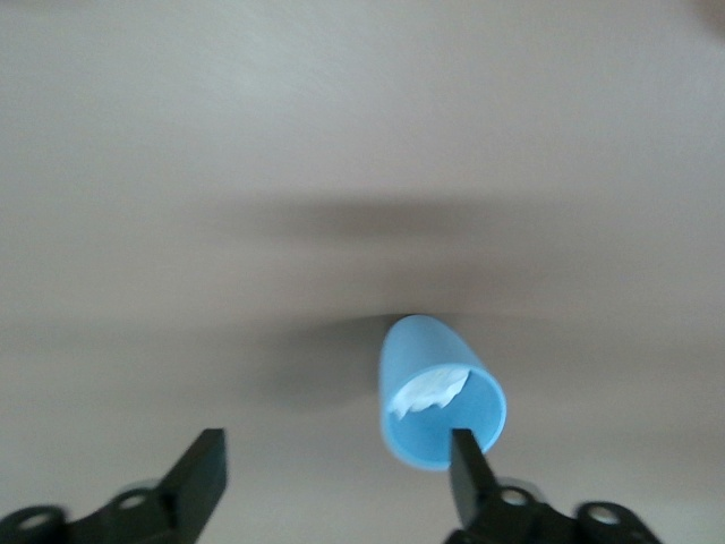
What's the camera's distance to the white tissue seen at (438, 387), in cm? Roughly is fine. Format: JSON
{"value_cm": 33}

